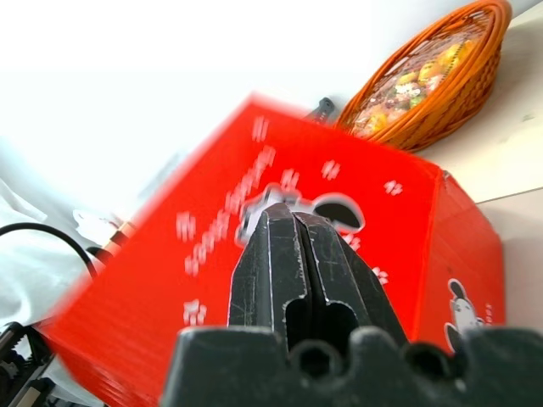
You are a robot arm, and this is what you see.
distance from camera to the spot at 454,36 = 17.3 inches
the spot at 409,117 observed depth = 13.9 inches
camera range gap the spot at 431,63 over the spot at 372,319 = 14.3 inches
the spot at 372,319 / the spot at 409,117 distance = 13.3 inches
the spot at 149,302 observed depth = 5.7 inches
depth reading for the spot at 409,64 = 19.6 inches
